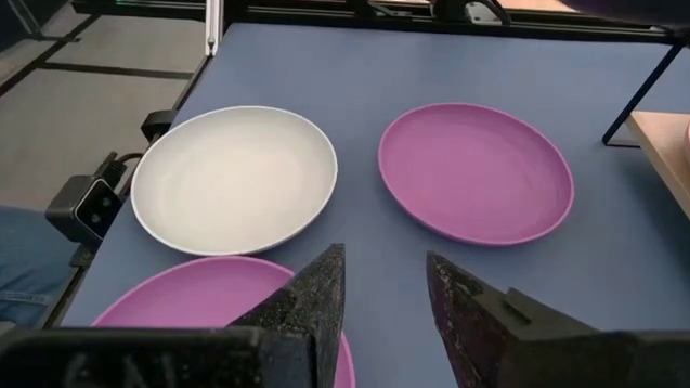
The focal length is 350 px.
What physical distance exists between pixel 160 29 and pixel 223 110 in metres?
2.387

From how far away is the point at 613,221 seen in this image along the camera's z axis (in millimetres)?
341

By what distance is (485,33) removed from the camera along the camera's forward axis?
1.860 ft

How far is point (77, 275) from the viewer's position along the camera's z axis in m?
0.296

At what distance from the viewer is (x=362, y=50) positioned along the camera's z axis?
529 mm

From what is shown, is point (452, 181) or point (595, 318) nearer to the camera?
point (595, 318)

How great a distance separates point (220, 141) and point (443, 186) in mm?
246

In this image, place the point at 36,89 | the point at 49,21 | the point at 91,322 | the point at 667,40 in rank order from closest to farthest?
the point at 91,322 → the point at 667,40 → the point at 36,89 → the point at 49,21

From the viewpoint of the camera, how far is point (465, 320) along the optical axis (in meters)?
0.077

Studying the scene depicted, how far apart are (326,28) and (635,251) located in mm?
504

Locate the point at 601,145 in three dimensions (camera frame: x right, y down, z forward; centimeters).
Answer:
(30.2, -5.7, 40.9)

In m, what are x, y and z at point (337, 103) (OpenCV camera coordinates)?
(-0.010, -0.114, 0.446)

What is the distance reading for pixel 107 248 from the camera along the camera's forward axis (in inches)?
11.92

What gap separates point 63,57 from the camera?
2.057 m

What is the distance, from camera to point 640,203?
0.356 m

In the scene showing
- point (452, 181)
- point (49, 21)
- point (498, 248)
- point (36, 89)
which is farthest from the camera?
point (49, 21)

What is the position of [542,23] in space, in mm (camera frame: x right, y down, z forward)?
(329, -285, 582)

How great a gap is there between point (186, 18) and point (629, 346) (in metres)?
0.709

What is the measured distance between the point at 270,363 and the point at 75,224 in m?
0.324

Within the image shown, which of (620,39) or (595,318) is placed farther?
(620,39)

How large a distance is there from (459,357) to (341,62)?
1.595 ft

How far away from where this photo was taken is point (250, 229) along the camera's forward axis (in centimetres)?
31.8

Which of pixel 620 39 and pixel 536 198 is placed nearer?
pixel 536 198
